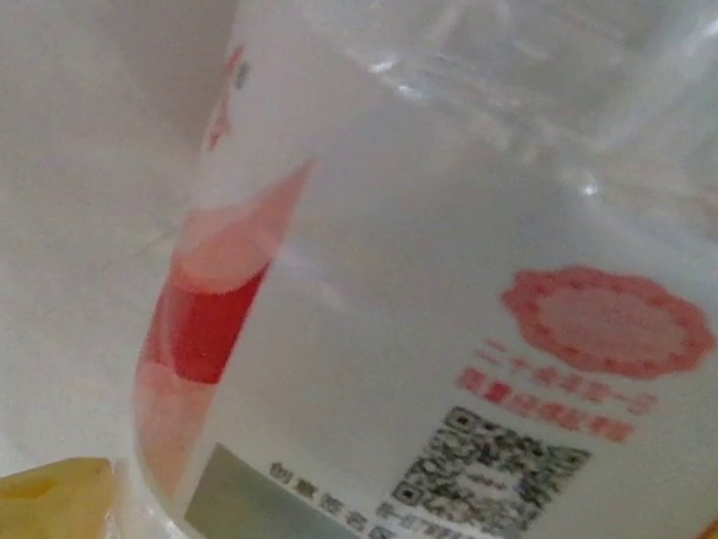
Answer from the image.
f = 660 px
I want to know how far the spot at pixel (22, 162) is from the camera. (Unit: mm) Maybe 99 mm.
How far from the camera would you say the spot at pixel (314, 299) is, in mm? Approximately 56 mm.
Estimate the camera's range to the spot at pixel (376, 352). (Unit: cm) It's roughly 6 cm from the lens.
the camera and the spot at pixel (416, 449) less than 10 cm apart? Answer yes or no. Yes
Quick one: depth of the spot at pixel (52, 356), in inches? Estimated at 5 in.
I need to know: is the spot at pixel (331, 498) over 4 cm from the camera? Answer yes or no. Yes
